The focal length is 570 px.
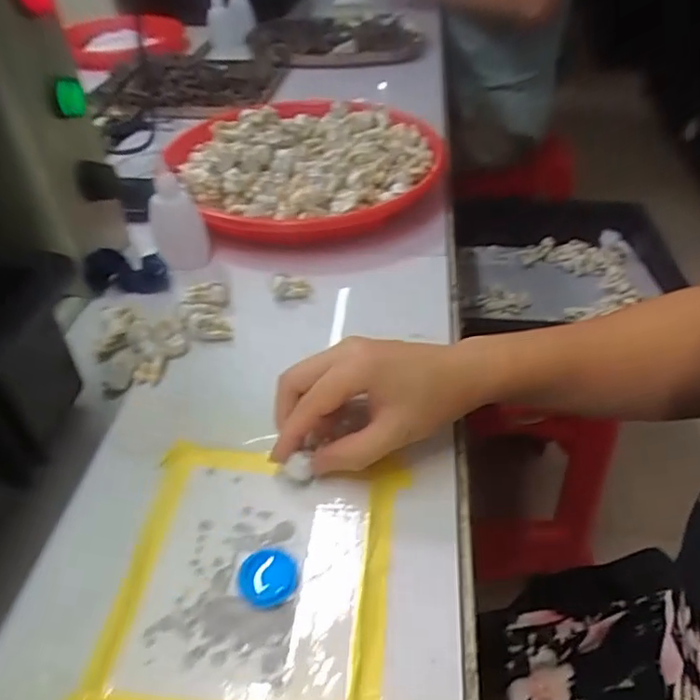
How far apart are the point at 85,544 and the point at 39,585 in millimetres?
28

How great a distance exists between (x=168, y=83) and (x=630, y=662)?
2.566ft

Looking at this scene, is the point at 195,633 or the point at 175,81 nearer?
the point at 195,633

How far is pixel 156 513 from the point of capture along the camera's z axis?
32.0 cm

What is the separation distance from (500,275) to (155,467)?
72.0cm

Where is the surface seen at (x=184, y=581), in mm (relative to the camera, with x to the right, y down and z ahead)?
(-84, 118, 290)

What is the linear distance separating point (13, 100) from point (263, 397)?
283 mm

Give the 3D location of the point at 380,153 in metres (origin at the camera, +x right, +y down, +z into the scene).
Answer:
(0.031, -0.200, 0.577)

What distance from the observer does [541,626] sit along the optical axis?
0.423 metres

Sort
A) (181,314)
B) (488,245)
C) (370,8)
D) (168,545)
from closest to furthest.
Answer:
(168,545)
(181,314)
(488,245)
(370,8)

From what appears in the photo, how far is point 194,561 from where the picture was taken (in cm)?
29.7

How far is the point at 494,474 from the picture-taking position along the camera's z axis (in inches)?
37.35

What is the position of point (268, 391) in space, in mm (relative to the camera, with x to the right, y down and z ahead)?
(-72, 37, 506)

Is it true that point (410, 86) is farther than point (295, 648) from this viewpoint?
Yes

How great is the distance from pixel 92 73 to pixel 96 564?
902 mm

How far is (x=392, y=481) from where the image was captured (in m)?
0.334

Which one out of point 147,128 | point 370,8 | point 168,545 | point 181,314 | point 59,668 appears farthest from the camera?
point 370,8

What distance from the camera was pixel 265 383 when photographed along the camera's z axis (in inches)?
19.69

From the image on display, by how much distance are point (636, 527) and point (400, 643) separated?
3.552ft

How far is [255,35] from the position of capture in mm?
1014

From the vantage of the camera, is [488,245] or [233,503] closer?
[233,503]

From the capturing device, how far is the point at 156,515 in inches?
12.55

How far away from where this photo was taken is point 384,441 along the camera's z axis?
321mm
